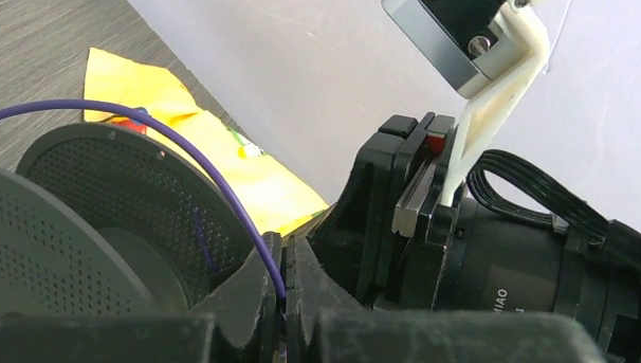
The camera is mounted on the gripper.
Query: Which has the lower depth value, the point seen at (84, 229) or the spot at (178, 111)? Reply in plain English.
Result: It's the point seen at (84, 229).
Query: Compute the depth of the spot at (89, 166) in camera coordinates. Reply in plain English.
Result: Roughly 22.3 cm from the viewpoint.
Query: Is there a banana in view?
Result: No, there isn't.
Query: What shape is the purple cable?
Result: It is long, thin and curved in an arc.
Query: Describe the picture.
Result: A dark gripper holds a purple cable near dark perforated baskets, with a yellow cloth or sheet behind them and a black robot arm with bundled cables on the right.
Query: Which one is closer up, the spot at (201, 0) or the spot at (627, 323)? Reply in plain English.
Result: The spot at (627, 323) is closer.
Query: Which sits further from the lens, the spot at (141, 228) or the spot at (347, 148)? Reply in plain English.
Result: The spot at (347, 148) lies farther out.
